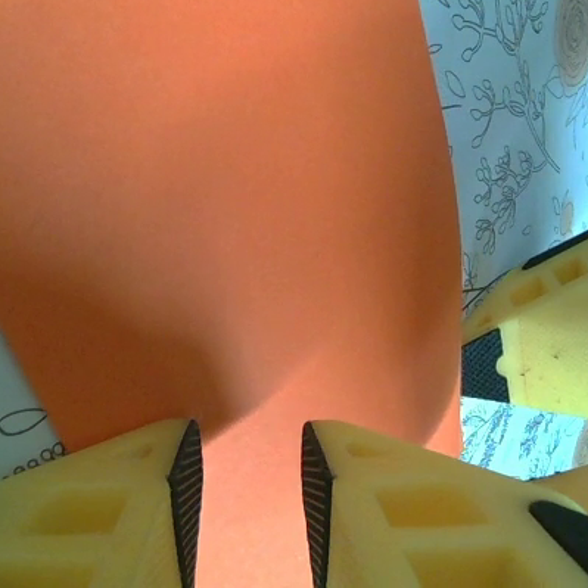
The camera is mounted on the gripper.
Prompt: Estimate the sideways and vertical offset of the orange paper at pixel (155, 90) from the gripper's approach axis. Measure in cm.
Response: Left 1.4 cm and up 5.5 cm.

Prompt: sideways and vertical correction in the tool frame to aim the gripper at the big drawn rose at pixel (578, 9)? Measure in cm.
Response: Right 10.7 cm and up 5.7 cm.

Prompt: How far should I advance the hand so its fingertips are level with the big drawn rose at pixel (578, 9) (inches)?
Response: Approximately 5.1 in.

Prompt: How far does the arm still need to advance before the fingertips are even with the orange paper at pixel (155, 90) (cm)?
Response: Approximately 1.0 cm.

